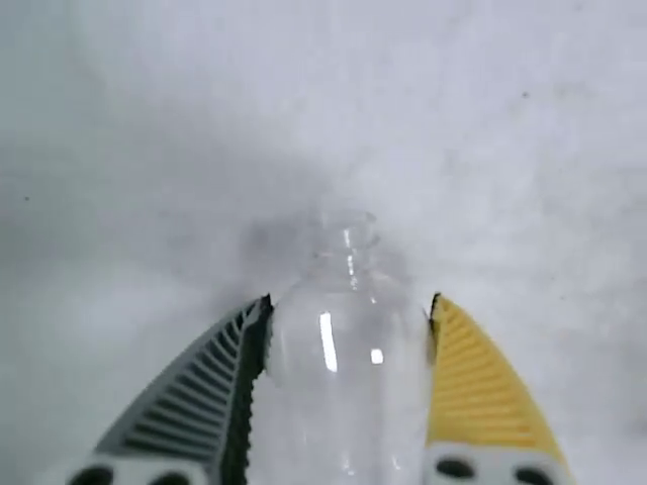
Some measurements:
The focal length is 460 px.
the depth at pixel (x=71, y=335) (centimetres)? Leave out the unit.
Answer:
13.7
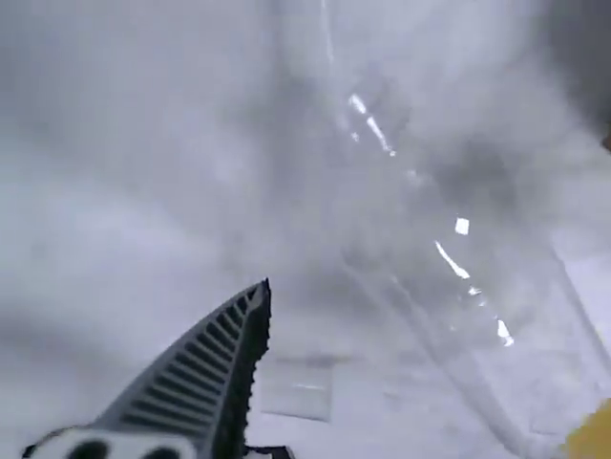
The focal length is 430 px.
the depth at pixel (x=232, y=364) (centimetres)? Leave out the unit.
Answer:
9.4
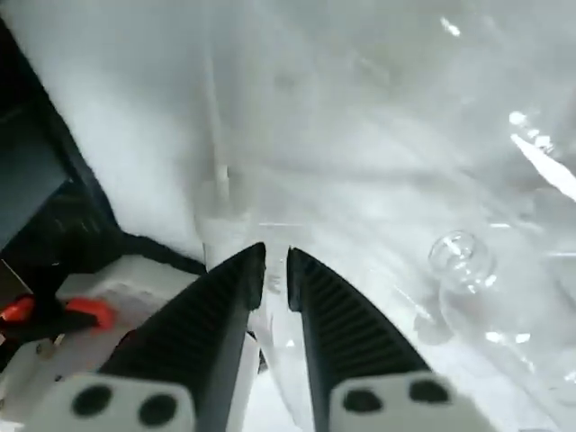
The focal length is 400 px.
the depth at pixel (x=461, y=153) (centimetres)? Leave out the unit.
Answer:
14.3
